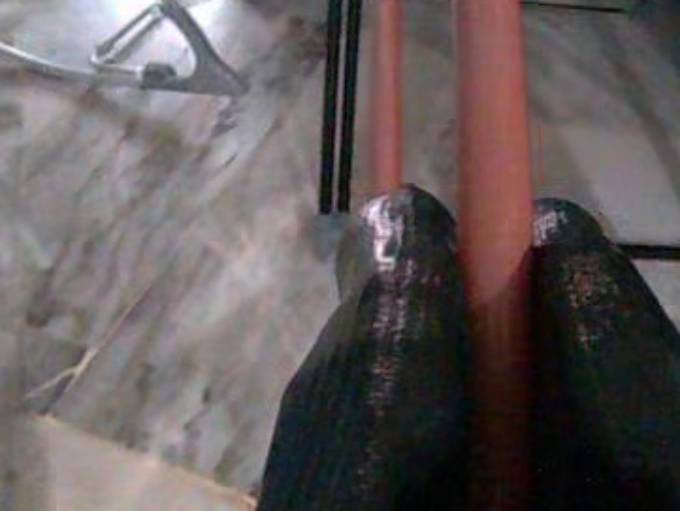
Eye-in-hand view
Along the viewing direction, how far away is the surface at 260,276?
968 mm

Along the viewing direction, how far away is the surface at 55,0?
1336 mm

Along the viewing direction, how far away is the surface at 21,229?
997 mm

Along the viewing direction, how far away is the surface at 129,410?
852 mm

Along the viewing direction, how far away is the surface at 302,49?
1275 mm

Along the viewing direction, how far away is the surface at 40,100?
1166 mm

